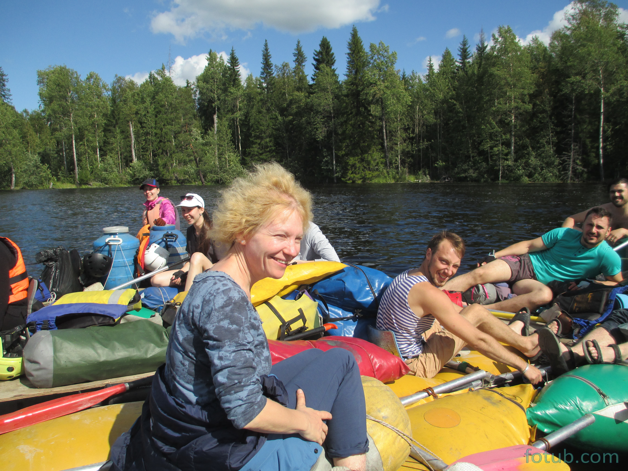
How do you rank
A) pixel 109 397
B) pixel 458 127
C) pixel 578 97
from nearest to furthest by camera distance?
pixel 109 397 → pixel 578 97 → pixel 458 127

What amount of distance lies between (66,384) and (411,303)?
2304mm

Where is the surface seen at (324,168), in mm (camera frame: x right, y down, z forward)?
(1069, -6957, 42531)

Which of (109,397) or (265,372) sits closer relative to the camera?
(265,372)

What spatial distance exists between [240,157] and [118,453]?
156ft

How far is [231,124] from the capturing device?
160 ft

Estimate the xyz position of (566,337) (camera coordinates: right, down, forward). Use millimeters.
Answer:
(2406, 971, 3898)

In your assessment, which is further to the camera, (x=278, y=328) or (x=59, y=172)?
(x=59, y=172)

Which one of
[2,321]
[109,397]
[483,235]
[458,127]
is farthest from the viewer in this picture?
[458,127]

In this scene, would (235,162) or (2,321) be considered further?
(235,162)

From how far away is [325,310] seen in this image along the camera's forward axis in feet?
12.5

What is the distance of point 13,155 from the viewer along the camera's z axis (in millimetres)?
36219

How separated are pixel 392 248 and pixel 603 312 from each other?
263 inches

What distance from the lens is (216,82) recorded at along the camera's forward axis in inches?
1890

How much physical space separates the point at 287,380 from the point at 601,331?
287 centimetres

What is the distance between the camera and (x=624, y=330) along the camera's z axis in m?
3.18

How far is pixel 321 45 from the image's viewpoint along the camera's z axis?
49.2m

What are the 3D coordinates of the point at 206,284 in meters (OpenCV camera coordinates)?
(-0.35, 0.16, 1.33)

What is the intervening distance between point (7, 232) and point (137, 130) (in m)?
36.6

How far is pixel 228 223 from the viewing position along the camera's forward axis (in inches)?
62.2

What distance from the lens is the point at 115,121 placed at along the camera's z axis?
46.4m

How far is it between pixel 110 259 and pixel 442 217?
40.0 ft

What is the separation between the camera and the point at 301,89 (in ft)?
165
